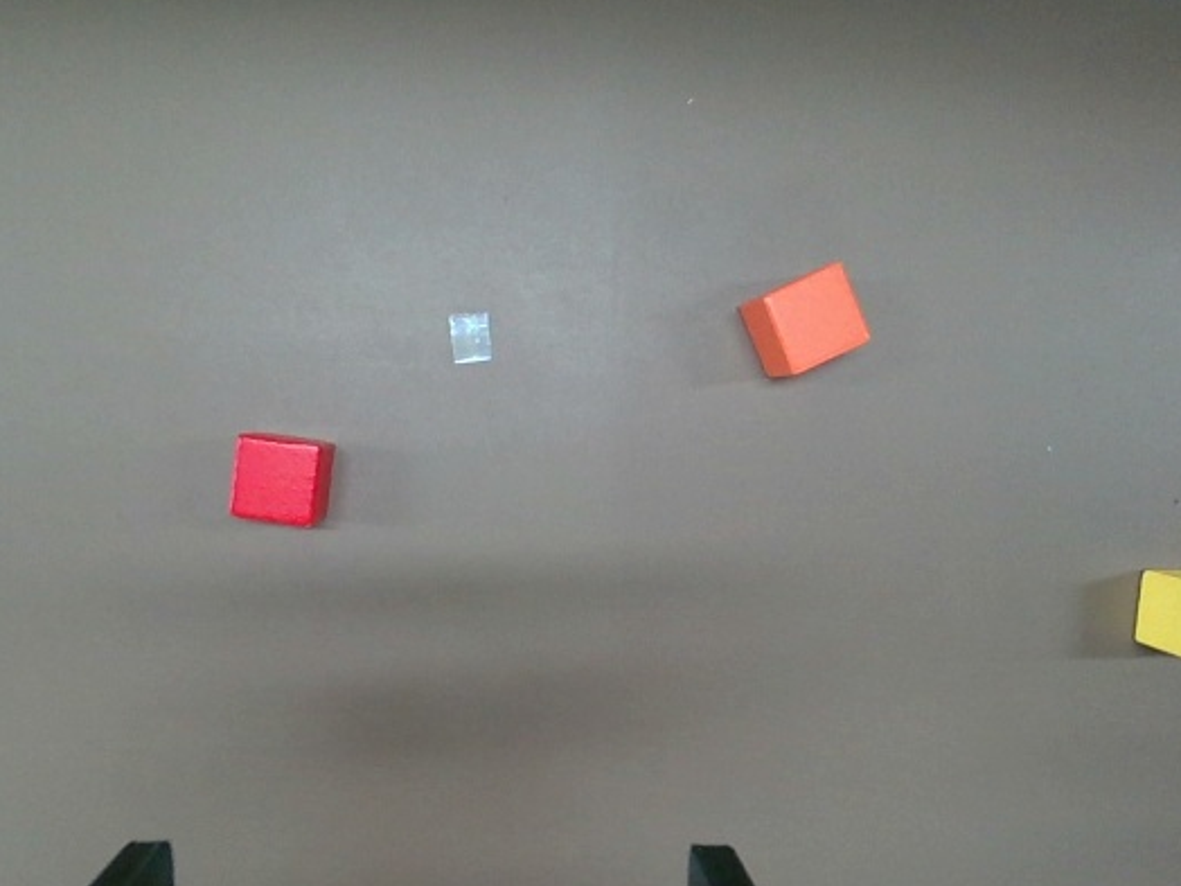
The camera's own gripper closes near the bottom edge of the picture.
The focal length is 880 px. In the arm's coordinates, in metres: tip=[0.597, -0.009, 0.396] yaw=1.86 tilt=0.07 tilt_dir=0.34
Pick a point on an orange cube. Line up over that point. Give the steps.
Orange cube: pixel (805, 323)
Going straight down, the gripper lands at: (471, 530)
Error right in the picture ≈ 0.196 m
Error up in the picture ≈ 0.122 m
Picture right, in the arm's axes = (cos(yaw), sin(yaw)) = (cos(1.86), sin(1.86)) = (-0.285, 0.958)
Picture up, in the arm's axes = (-sin(yaw), cos(yaw)) = (-0.958, -0.285)
Move = error right × picture right + error up × picture up = 0.196 × (-0.285, 0.958) + 0.122 × (-0.958, -0.285) = (-0.173, 0.153) m
Target = tip + move = (0.597, -0.009) + (-0.173, 0.153) = (0.424, 0.144) m
Length of the move = √((-0.173)² + 0.153²) = 0.231 m
Lined up already (within 0.02 m)? 0.231 ≥ 0.02, so no
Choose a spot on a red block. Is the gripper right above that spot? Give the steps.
Red block: pixel (285, 474)
Going straight down, the gripper lands at: (471, 530)
Error right in the picture ≈ -0.107 m
Error up in the picture ≈ 0.042 m
Picture right, in the arm's axes = (cos(yaw), sin(yaw)) = (cos(1.86), sin(1.86)) = (-0.285, 0.958)
Picture up, in the arm's axes = (-sin(yaw), cos(yaw)) = (-0.958, -0.285)
Move = error right × picture right + error up × picture up = -0.107 × (-0.285, 0.958) + 0.042 × (-0.958, -0.285) = (-0.010, -0.114) m
Target = tip + move = (0.597, -0.009) + (-0.010, -0.114) = (0.587, -0.123) m
Length of the move = √((-0.010)² + (-0.114)²) = 0.114 m
Lined up (within 0.02 m)? 0.114 ≥ 0.02, so no
